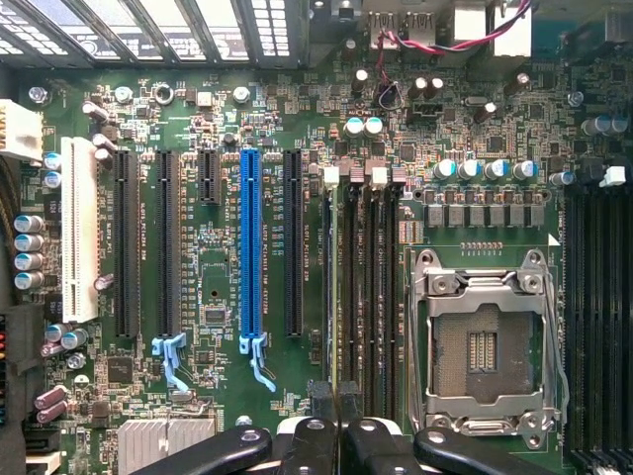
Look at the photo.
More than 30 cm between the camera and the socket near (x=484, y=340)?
No
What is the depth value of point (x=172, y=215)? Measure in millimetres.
191 mm
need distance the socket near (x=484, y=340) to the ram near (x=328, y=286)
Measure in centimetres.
8.5 cm
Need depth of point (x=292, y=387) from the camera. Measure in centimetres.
19.8 cm
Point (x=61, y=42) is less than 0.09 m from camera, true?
No
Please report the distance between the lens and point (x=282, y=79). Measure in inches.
7.8 in
